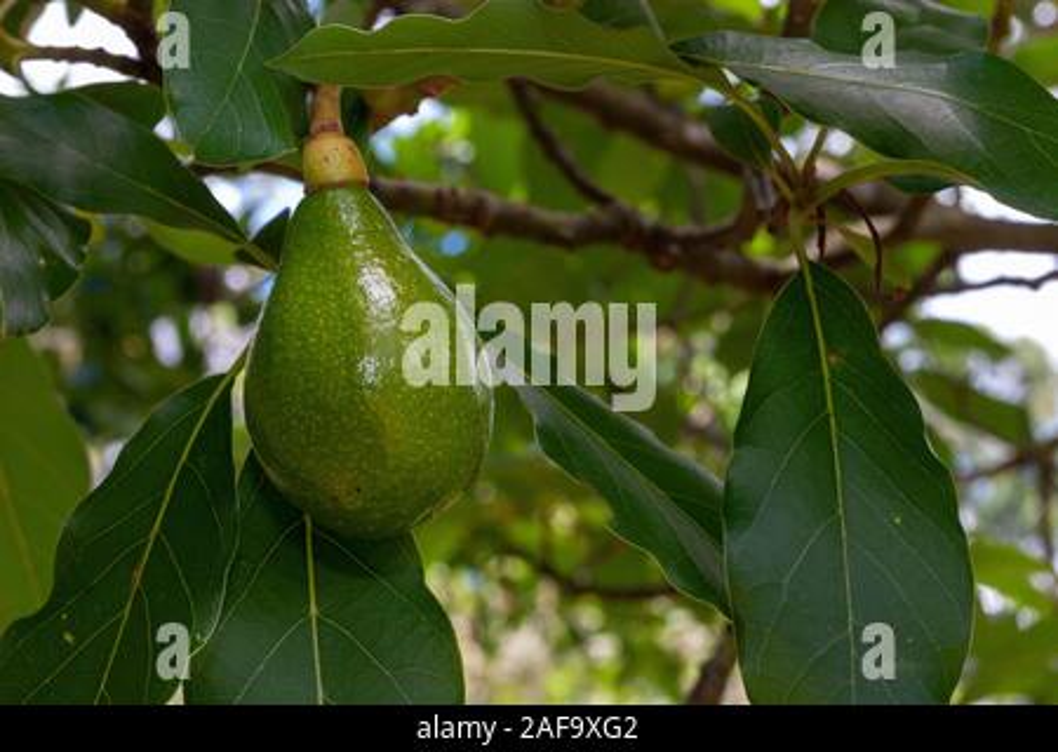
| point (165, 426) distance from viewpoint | 794mm |
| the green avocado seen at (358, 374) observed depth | 720mm |
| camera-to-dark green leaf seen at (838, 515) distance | 734mm |
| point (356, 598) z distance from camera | 769mm |
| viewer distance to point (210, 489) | 776mm |
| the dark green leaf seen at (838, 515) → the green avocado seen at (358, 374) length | 156mm |
